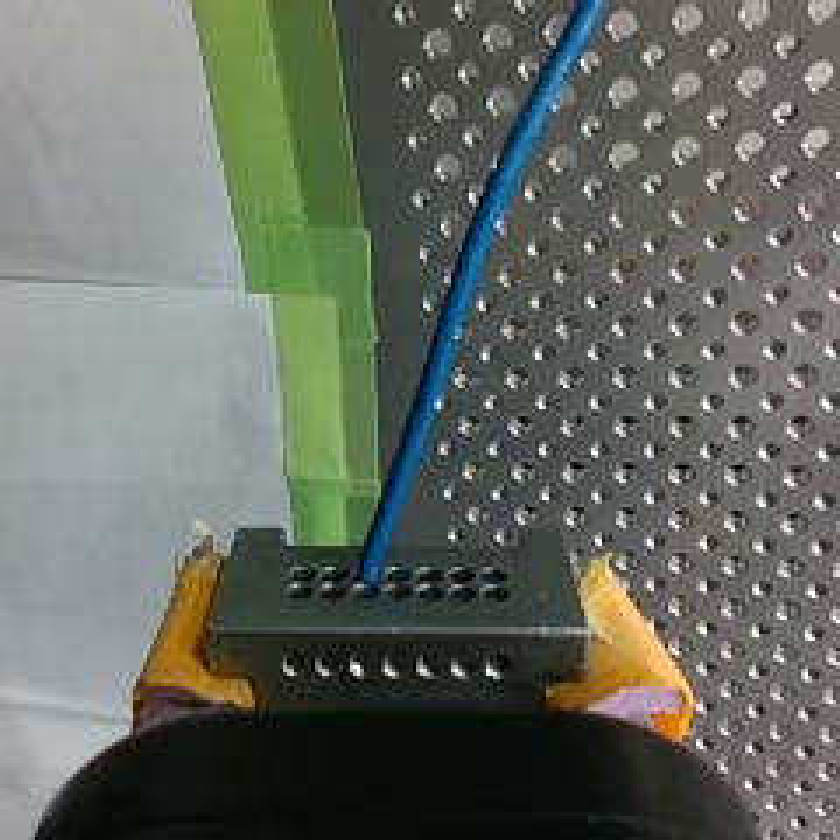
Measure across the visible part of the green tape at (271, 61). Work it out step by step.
True size ≈ 4.9 cm
Edges: (247, 276), (367, 254)
Apparent size = √((367 − 247)² + (276 − 254)²) = 122 px
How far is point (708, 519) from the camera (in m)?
0.407
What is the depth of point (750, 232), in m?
0.355
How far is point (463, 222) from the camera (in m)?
0.377
